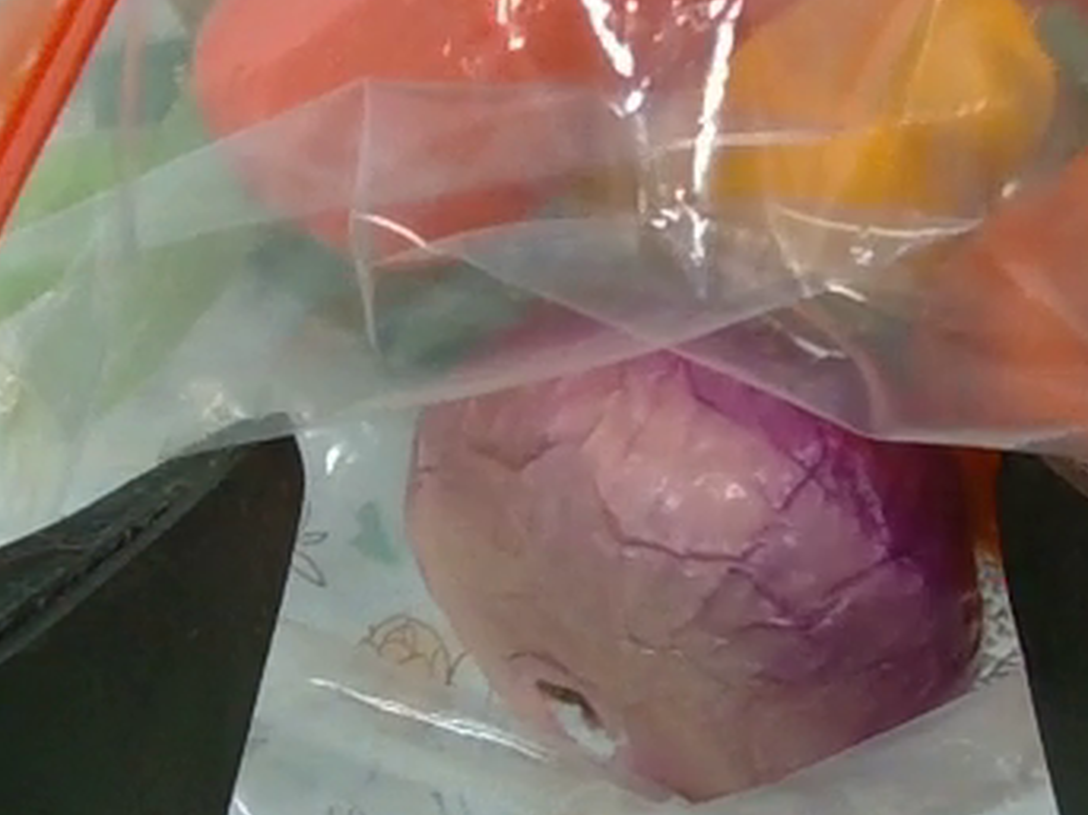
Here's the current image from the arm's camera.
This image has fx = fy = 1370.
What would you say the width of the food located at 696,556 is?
5.9 centimeters.
